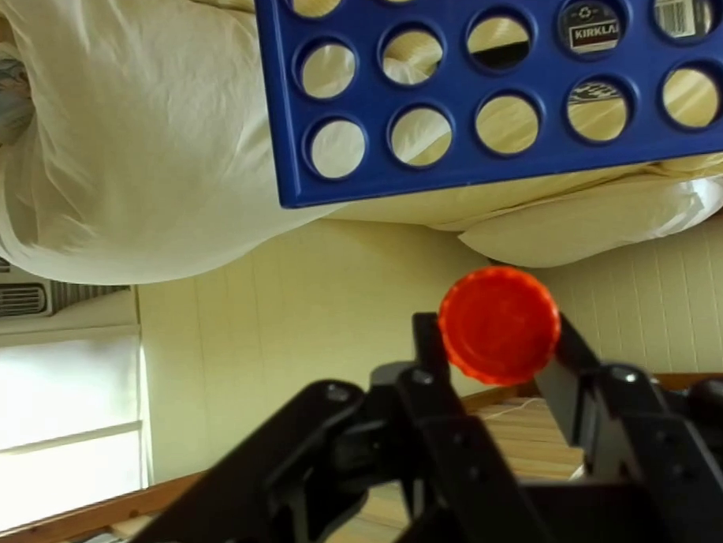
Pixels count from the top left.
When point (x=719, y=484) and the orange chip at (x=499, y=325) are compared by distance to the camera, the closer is point (x=719, y=484).
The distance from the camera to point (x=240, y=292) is 154 cm.
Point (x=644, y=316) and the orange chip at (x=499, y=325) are 190 cm apart.
